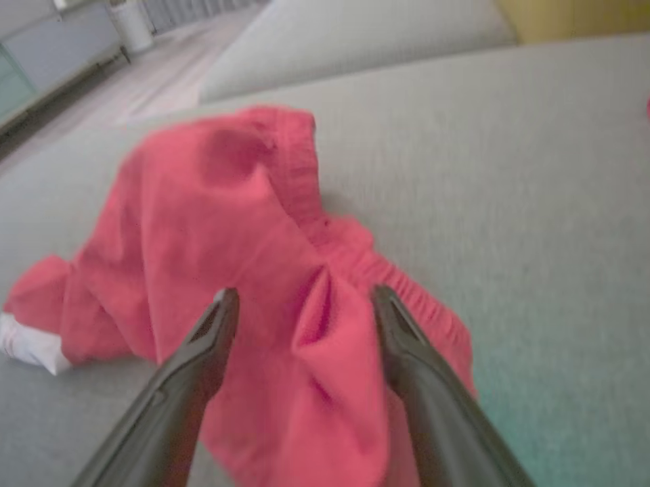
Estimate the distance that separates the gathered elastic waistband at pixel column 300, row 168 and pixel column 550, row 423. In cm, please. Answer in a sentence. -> As the crow flies, the gathered elastic waistband at pixel column 300, row 168 to pixel column 550, row 423 is 14.1 centimetres.
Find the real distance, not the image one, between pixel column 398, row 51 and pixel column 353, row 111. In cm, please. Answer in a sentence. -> A straight line from pixel column 398, row 51 to pixel column 353, row 111 would be 31.3 centimetres long.
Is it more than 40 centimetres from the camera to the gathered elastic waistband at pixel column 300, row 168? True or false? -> False.
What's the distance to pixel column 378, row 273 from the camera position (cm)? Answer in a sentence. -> The estimated depth of pixel column 378, row 273 from the camera is 13.4 centimetres.
